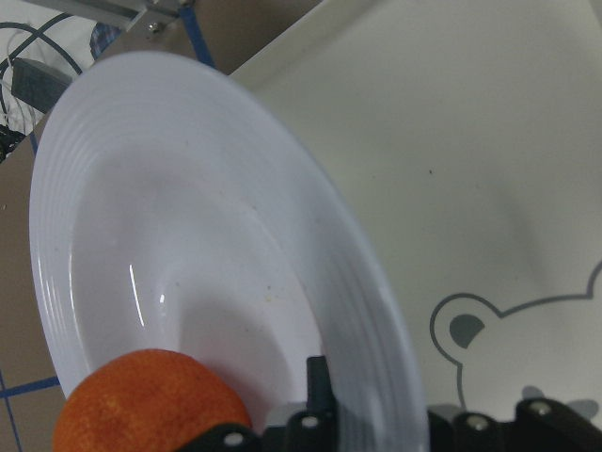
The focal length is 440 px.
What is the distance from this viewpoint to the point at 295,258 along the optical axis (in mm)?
130

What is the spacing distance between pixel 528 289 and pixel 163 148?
16.1 centimetres

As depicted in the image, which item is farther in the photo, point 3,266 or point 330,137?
point 3,266

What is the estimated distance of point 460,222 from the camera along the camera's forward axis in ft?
0.66

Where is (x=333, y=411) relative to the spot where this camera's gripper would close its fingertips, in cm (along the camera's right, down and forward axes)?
(-0.3, -0.7, -4.0)

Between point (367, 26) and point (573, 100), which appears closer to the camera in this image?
point (573, 100)

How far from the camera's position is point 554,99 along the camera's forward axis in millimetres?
174

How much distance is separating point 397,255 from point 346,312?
105mm

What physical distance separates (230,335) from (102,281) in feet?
0.26

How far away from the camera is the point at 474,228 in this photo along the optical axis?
197 millimetres

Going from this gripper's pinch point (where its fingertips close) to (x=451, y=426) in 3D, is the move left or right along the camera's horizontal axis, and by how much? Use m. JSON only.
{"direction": "right", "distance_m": 0.025}

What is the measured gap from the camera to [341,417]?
0.12 metres

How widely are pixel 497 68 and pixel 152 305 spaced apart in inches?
7.72

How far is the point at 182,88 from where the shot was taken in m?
0.14

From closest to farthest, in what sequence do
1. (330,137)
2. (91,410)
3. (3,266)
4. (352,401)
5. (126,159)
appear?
(352,401)
(91,410)
(126,159)
(330,137)
(3,266)

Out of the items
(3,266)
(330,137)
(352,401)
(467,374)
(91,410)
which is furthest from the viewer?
(3,266)

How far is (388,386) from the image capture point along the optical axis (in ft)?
0.38

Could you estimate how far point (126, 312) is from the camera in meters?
0.23

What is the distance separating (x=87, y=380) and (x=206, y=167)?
0.324 feet

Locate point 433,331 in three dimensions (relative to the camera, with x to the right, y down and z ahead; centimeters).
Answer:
(6.4, 5.2, 21.4)

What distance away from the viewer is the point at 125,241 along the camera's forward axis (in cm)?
21.7

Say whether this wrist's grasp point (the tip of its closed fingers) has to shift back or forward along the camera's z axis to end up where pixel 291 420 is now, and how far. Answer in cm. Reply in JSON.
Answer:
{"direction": "back", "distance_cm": 4.7}

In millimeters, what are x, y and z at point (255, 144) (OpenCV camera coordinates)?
(-14, -24, 128)

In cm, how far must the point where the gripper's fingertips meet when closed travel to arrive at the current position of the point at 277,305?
3.6

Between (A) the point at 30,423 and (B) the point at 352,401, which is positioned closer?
(B) the point at 352,401

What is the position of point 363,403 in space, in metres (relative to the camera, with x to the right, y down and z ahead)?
(0.017, 0.049, 0.120)
